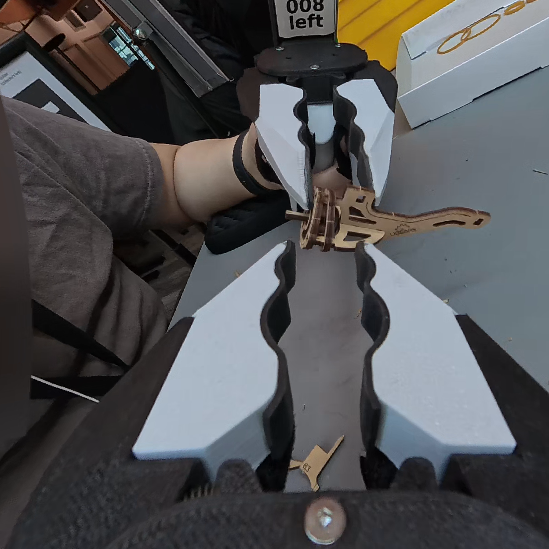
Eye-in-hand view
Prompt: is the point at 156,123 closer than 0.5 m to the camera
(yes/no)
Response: No

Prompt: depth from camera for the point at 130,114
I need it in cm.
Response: 134.6

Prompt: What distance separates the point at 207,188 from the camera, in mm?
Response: 425

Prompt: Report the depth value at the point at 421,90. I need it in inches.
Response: 11.5

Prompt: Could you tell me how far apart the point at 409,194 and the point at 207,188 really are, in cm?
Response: 24.5

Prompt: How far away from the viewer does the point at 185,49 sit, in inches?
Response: 28.2

